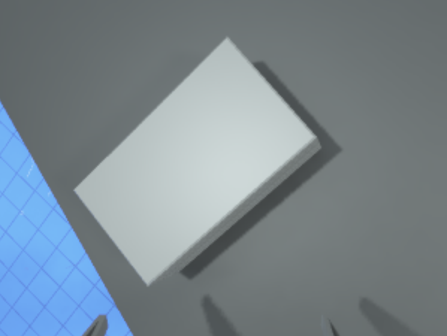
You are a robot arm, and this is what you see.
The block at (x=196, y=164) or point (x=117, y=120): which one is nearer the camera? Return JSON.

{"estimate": "block at (x=196, y=164)"}

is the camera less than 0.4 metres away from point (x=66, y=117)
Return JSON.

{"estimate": true}

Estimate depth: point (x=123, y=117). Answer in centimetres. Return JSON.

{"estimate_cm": 23.3}

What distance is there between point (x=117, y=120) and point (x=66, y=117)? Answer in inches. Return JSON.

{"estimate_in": 1.2}

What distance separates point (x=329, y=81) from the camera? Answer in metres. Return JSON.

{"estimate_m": 0.205}

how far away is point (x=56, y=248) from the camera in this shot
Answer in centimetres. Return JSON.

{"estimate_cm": 24.2}

